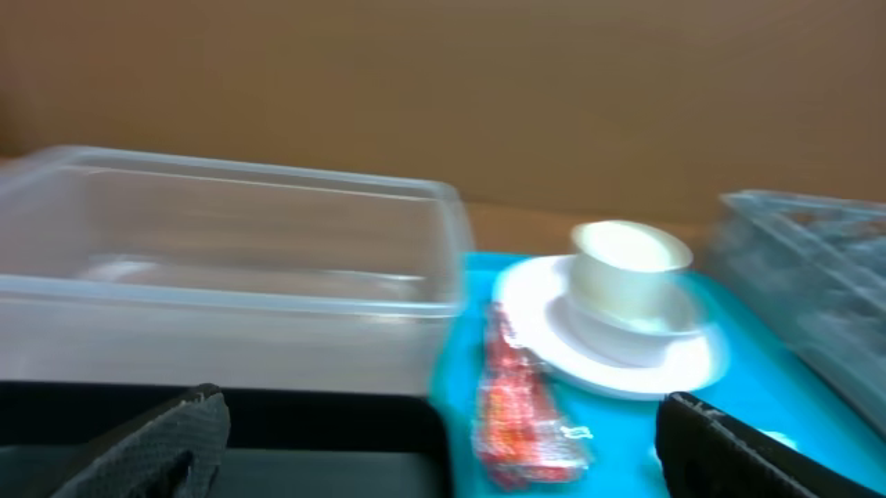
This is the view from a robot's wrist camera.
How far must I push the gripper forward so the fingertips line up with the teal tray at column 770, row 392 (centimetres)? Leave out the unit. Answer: 20.9
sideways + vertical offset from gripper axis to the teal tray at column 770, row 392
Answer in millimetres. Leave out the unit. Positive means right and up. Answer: (+270, -195)
